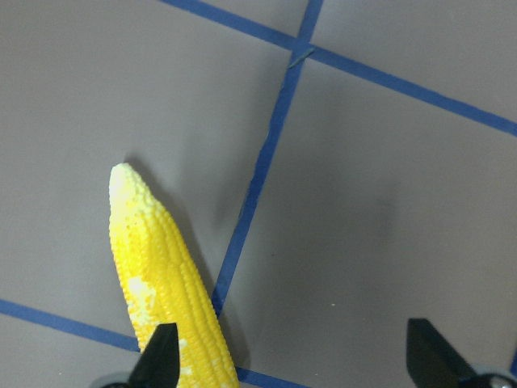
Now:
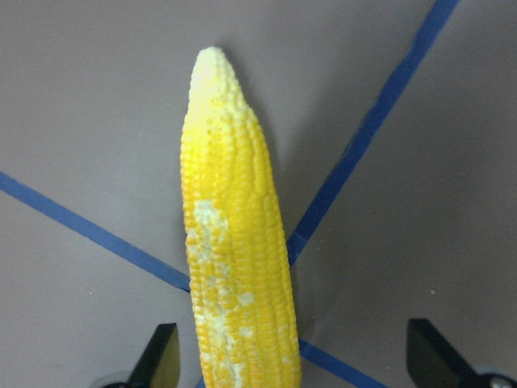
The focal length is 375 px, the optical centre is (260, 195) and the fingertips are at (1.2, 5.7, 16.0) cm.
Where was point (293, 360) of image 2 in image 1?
[231, 384]
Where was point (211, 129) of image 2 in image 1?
[129, 225]
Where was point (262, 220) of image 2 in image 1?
[182, 281]
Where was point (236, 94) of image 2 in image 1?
[144, 194]
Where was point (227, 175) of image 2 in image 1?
[147, 255]
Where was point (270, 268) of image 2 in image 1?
[195, 316]
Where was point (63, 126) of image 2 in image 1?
[14, 241]
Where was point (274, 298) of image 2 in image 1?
[204, 339]
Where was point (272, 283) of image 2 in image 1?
[200, 327]
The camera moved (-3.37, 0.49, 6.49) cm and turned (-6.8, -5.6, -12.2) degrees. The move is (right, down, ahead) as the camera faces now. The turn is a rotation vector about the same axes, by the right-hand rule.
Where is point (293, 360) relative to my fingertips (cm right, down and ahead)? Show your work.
In image 1: (231, 384)
Lens distortion: small
Corrected for the turn = (231, 384) rotated by (6.8, 5.6, 12.2) degrees = (235, 324)
Shift in x = 235 − 293 = -58 px
Pixels from centre = 235 − 260 = -25 px
Depth = (focal length × move right − pixels from centre × move ahead) ÷ shift = (375 × (-3.37) − (-25) × 6.49) ÷ (-58) = (-1263.75 − (-162.25)) ÷ (-58) = -1101.5 ÷ (-58) = 19.0 cm
Right of the camera = (x − centre x) × depth ÷ focal length = (293 − 260) × 19.0 ÷ 375 = 1.7 cm
Down from the camera = (y − centre y) × depth ÷ focal length = (360 − 195) × 19.0 ÷ 375 = 8.4 cm
Offset = (right, down, depth) − fingertips = (1.7, 8.4, 19.0) − (1.2, 5.7, 16.0) = (0.5, 2.7, 3.0) cm
Is that point where the fingertips would close? no
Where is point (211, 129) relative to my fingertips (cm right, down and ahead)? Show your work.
In image 1: (129, 225)
Lens distortion: small
Corrected for the turn = (129, 225) rotated by (6.8, 5.6, 12.2) degrees = (170, 157)
Shift in x = 170 − 211 = -41 px
Pixels from centre = 170 − 260 = -90 px
Depth = (focal length × move right − pixels from centre × move ahead) ÷ shift = (375 × (-3.37) − (-90) × 6.49) ÷ (-41) = (-1263.75 − (-584.1)) ÷ (-41) = -679.65 ÷ (-41) = 16.6 cm
Right of the camera = (x − centre x) × depth ÷ focal length = (211 − 260) × 16.6 ÷ 375 = -2.2 cm
Down from the camera = (y − centre y) × depth ÷ focal length = (129 − 195) × 16.6 ÷ 375 = -2.9 cm
Offset = (right, down, depth) − fingertips = (-2.2, -2.9, 16.6) − (1.2, 5.7, 16.0) = (-3.4, -8.6, 0.6) cm
Is that point where the fingertips would close? no
